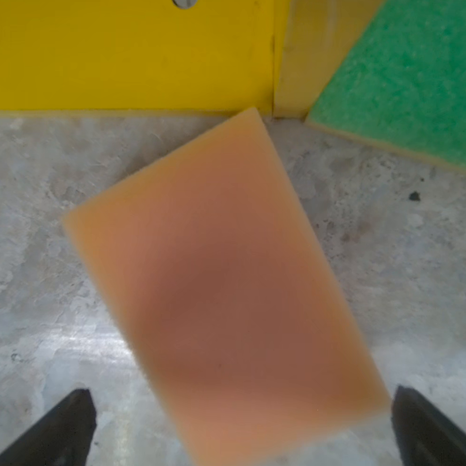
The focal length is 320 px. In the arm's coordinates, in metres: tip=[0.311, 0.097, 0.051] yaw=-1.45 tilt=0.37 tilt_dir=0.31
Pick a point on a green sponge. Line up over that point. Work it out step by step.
Green sponge: at (447, 87)
Spot straight below the gripper: (241, 383)
Error right in the image ≈ 0.064 m
Error up in the image ≈ 0.089 m
Image right, in the arm's axes = (cos(yaw), sin(yaw)) = (cos(-1.45), sin(-1.45)) = (0.121, -0.993)
Image up, in the arm's axes = (-sin(yaw), cos(yaw)) = (0.993, 0.121)
Move = error right × image right + error up × image up = 0.064 × (0.121, -0.993) + 0.089 × (0.993, 0.121) = (0.096, -0.053) m
New position = tip + move = (0.311, 0.097) + (0.096, -0.053) = (0.407, 0.044) m
Length of the move = √(0.096² + (-0.053)²) = 0.110 m
Lined up already (within 0.02 m)? 0.110 ≥ 0.02, so no
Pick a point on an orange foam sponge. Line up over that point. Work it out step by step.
Orange foam sponge: at (195, 243)
Spot straight below the gripper: (241, 383)
Error right in the image ≈ -0.014 m
Error up in the image ≈ 0.044 m
Image right, in the arm's axes = (cos(yaw), sin(yaw)) = (cos(-1.45), sin(-1.45)) = (0.121, -0.993)
Image up, in the arm's axes = (-sin(yaw), cos(yaw)) = (0.993, 0.121)
Move = error right × image right + error up × image up = -0.014 × (0.121, -0.993) + 0.044 × (0.993, 0.121) = (0.042, 0.019) m
New position = tip + move = (0.311, 0.097) + (0.042, 0.019) = (0.353, 0.116) m
Length of the move = √(0.042² + 0.019²) = 0.046 m
Lined up already (within 0.02 m)? 0.046 ≥ 0.02, so no
